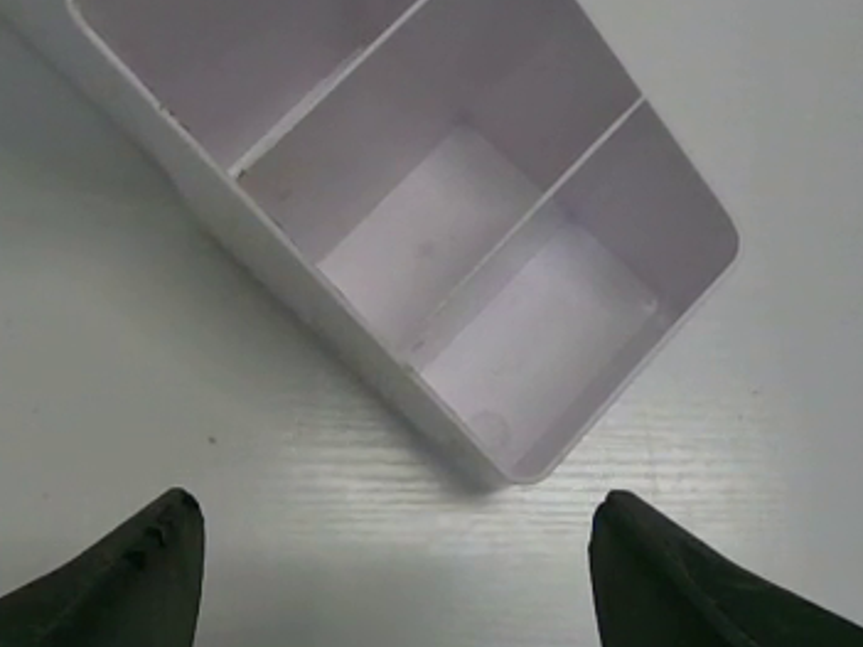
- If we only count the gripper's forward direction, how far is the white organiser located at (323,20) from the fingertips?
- 19.6 cm from the fingertips.
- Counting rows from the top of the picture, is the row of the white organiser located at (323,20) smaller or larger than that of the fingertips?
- The row number is smaller for the white organiser located at (323,20).
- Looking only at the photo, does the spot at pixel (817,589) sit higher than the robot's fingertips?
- No.
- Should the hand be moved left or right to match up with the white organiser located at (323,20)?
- Confirmed: left.
